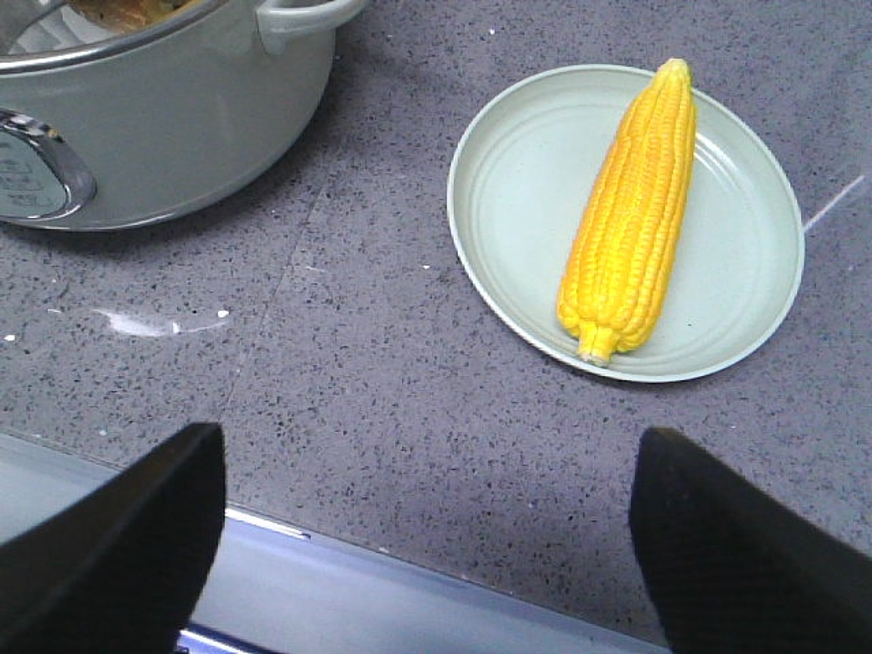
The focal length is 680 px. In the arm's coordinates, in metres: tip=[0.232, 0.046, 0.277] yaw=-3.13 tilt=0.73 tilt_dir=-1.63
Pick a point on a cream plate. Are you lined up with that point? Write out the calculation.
Cream plate: at (532, 153)
Where the gripper would land if lowered straight down: (394, 530)
Gap right in the picture ≈ 0.074 m
Gap up in the picture ≈ 0.212 m
Picture right, in the arm's axes = (cos(yaw), sin(yaw)) = (cos(-3.13), sin(-3.13)) = (-1.000, -0.012)
Picture up, in the arm's axes = (-sin(yaw), cos(yaw)) = (0.012, -1.000)
Move = gap right * picture right + gap up * picture up = 0.074 * (-1.000, -0.012) + 0.212 * (0.012, -1.000) = (-0.071, -0.213) m
New position = tip + move = (0.232, 0.046) + (-0.071, -0.213) = (0.161, -0.167) m
Length of the move = sqrt((-0.071)^2 + (-0.213)^2) = 0.225 m
Lined up (within 0.02 m)? 0.225 >= 0.02, so no
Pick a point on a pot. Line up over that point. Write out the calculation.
Pot: at (138, 128)
Where the gripper would land if lowered straight down: (394, 530)
Gap right in the picture ≈ -0.112 m
Gap up in the picture ≈ 0.151 m
Picture right, in the arm's axes = (cos(yaw), sin(yaw)) = (cos(-3.13), sin(-3.13)) = (-1.000, -0.012)
Picture up, in the arm's axes = (-sin(yaw), cos(yaw)) = (0.012, -1.000)
Move = gap right * picture right + gap up * picture up = -0.112 * (-1.000, -0.012) + 0.151 * (0.012, -1.000) = (0.114, -0.150) m
New position = tip + move = (0.232, 0.046) + (0.114, -0.150) = (0.346, -0.104) m
Length of the move = sqrt(0.114^2 + (-0.150)^2) = 0.188 m
Lined up to begin with (within 0.02 m)? 0.188 >= 0.02, so no
